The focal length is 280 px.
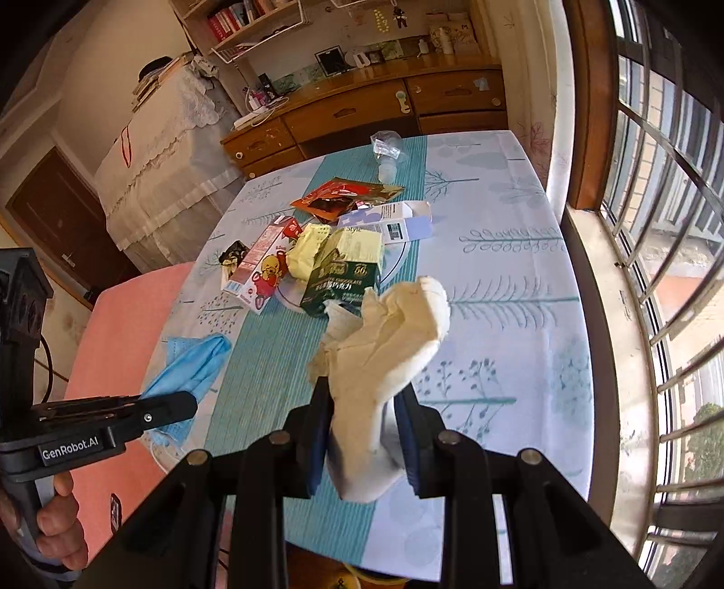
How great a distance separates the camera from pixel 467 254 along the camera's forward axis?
0.949 feet

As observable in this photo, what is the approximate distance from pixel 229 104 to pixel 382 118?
840 mm

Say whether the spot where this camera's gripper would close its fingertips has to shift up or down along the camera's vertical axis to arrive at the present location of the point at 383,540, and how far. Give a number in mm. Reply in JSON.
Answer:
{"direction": "down", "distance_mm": 156}

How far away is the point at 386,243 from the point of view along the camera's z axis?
1.099 feet

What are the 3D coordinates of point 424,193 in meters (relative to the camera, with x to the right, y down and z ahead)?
(0.089, -0.171, 0.366)

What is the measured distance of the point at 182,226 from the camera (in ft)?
4.23

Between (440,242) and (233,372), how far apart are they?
0.30m

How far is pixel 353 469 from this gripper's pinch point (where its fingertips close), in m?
0.05

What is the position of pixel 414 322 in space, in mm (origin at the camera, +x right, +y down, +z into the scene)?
(18, 4, 95)

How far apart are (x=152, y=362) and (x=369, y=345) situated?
50.0 centimetres

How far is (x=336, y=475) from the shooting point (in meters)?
0.09

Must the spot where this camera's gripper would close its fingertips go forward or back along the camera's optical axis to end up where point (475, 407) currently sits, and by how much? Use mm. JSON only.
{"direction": "forward", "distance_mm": 81}

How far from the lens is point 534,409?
190 mm

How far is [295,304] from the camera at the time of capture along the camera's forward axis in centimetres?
33.9

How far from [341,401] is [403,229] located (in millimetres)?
260

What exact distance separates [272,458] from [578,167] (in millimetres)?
915

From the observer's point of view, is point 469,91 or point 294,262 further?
point 469,91

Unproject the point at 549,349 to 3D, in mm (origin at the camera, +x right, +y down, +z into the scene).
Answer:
(169, 34, 208)

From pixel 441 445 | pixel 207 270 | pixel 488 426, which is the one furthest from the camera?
pixel 207 270

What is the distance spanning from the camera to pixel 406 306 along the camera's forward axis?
10.0 cm

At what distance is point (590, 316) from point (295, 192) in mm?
804

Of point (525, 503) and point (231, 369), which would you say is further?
point (231, 369)

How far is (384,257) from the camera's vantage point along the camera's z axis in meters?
0.33

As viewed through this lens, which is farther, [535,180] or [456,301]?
[535,180]

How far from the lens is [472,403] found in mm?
214

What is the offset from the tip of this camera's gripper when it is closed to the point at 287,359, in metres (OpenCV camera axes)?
(-0.086, 0.016, 0.171)

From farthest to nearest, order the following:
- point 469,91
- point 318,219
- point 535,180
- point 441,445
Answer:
point 469,91, point 318,219, point 535,180, point 441,445
